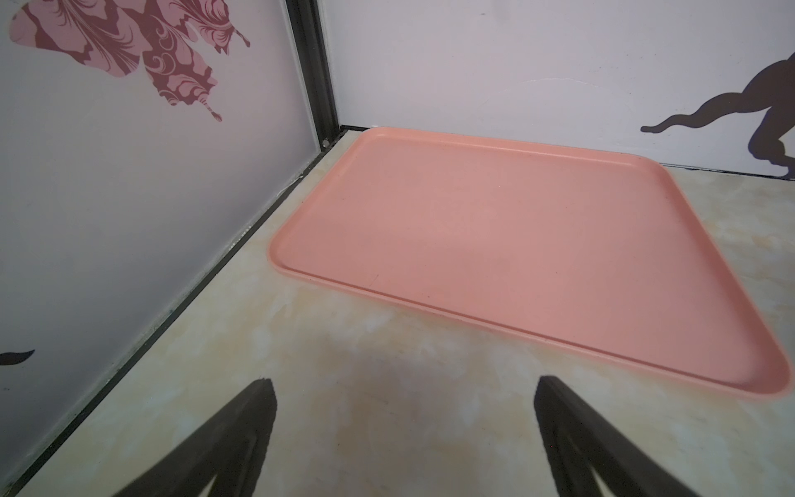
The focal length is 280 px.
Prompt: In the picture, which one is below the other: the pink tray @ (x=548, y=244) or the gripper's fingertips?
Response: The gripper's fingertips

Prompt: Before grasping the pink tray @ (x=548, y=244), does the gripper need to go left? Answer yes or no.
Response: No

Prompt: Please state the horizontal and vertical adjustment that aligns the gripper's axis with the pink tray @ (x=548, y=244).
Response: Right 14.0 centimeters / down 3.6 centimeters

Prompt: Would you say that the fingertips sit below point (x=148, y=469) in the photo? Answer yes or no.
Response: No

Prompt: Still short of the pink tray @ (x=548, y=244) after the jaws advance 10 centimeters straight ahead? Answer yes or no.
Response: Yes

